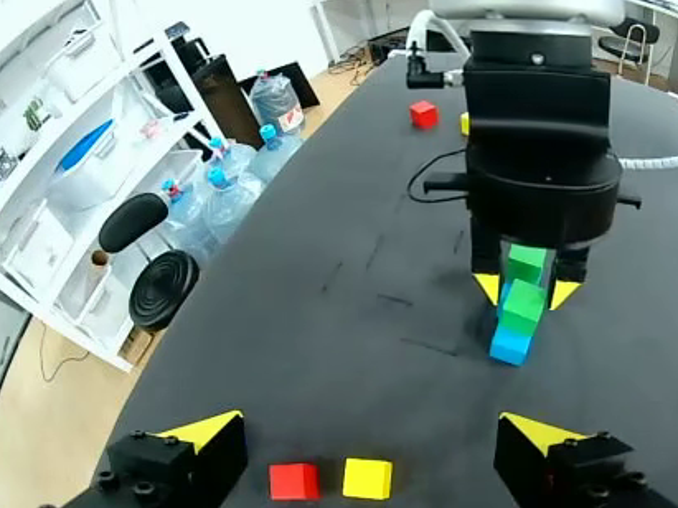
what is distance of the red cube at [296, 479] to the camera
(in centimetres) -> I'd say 22.6 cm.
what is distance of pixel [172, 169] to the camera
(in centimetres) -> I'd say 160.5 cm.
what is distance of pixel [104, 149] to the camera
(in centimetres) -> I'd say 109.4 cm.
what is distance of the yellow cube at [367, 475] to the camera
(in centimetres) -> I'd say 21.4 cm.
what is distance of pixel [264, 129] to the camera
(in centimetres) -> I'd say 126.7 cm.
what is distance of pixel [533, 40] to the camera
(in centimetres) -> I'd say 11.8 cm.
